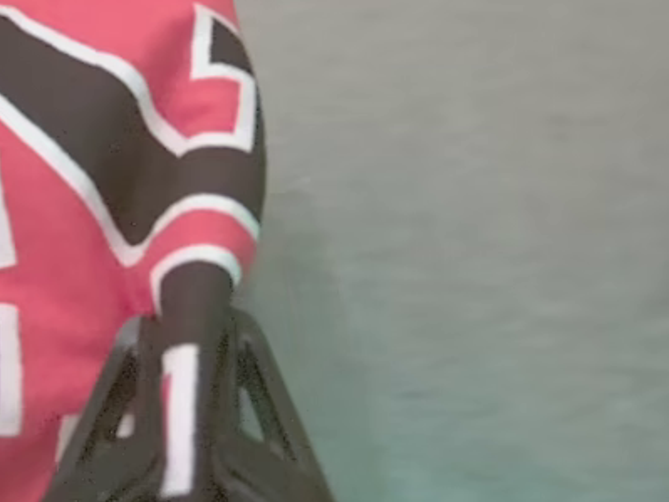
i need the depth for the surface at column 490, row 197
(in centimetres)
It's 16.1 cm away.
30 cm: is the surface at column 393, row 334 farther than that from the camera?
No.
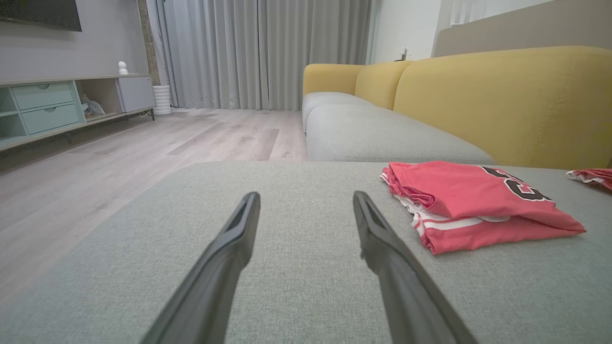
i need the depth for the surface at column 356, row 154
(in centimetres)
It's 68.7 cm away.
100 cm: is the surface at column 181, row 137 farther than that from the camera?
Yes.
